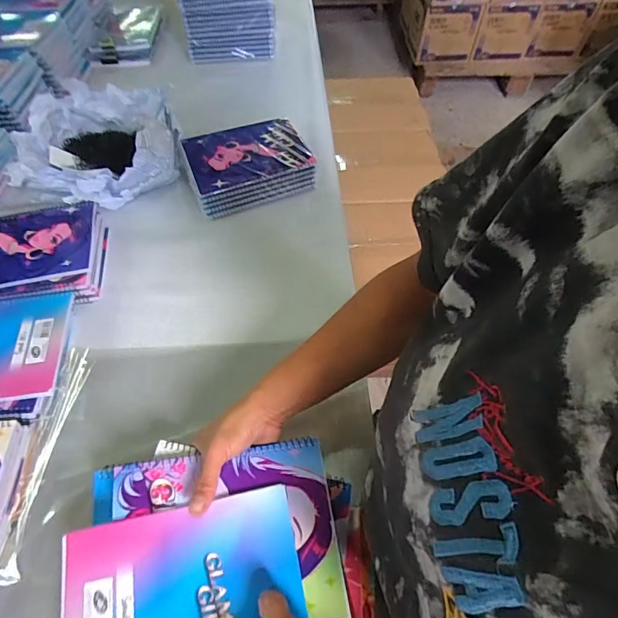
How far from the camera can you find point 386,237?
1.112m

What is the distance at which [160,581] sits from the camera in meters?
0.355

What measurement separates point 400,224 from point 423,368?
929 mm

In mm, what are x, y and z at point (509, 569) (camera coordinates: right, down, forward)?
(82, 107, 179)

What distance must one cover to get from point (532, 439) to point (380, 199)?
1092mm

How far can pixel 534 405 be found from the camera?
0.185 metres

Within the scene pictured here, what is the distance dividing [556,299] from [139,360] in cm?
49.2

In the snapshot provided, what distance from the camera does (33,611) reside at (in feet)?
1.304

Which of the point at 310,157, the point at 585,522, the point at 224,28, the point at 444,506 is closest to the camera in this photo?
the point at 585,522

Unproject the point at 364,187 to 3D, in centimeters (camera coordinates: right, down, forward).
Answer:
(16.2, -36.4, 124.0)

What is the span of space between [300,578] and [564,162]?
14.46 inches

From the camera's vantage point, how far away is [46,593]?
0.409m

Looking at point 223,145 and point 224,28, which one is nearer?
point 223,145

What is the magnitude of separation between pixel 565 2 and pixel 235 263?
2.269 metres

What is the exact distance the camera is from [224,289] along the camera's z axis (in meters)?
0.595

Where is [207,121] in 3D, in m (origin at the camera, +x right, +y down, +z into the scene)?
(-0.270, -0.496, 1.075)

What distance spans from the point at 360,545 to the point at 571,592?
0.273 meters

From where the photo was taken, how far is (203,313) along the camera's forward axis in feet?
1.886

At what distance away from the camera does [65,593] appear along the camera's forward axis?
34.5cm

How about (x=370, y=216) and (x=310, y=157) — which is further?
(x=370, y=216)

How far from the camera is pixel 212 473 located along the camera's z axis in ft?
1.239

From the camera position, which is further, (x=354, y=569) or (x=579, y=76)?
(x=354, y=569)

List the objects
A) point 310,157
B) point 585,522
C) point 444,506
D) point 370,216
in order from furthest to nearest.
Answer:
point 370,216 > point 310,157 > point 444,506 > point 585,522
